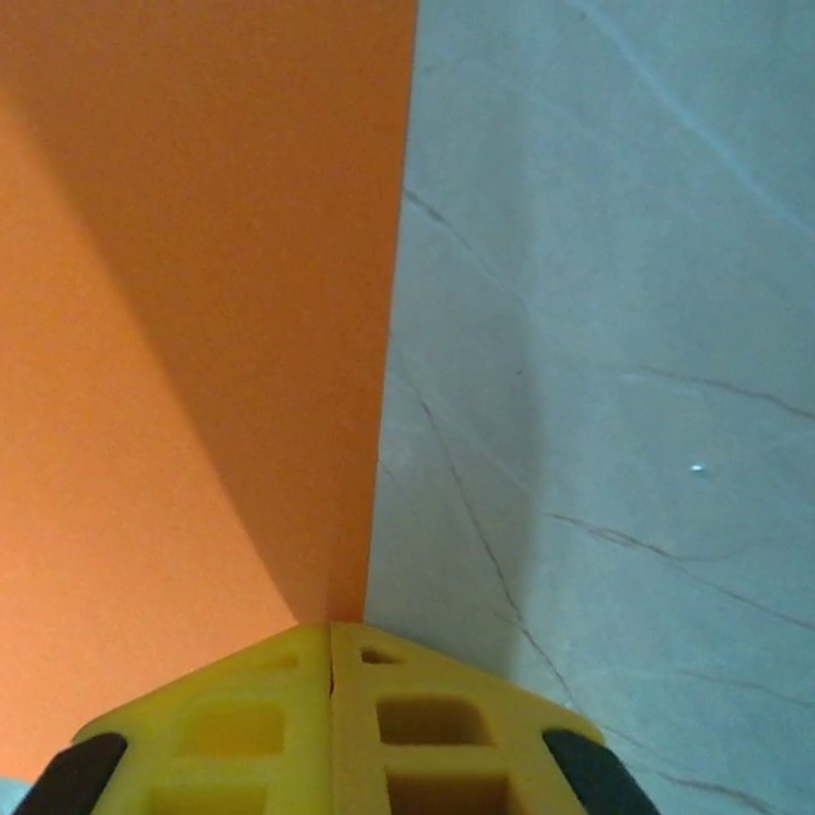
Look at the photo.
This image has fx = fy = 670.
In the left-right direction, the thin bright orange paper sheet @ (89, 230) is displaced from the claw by 3.0 centimetres to the left.
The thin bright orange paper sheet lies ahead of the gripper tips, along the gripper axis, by 1.5 centimetres.
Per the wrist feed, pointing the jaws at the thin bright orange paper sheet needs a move up.
